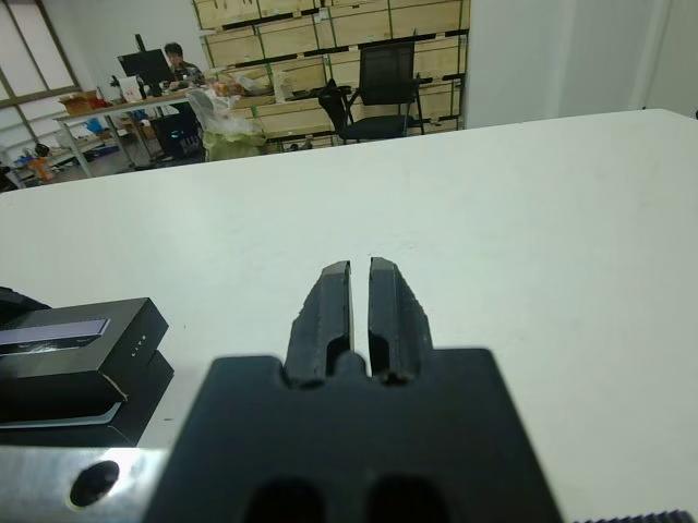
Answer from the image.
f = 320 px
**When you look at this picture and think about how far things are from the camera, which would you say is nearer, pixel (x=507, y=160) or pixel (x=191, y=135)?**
Pixel (x=507, y=160).

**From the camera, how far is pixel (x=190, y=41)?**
About 3.43 m.

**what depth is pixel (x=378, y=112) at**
About 2.48 m.

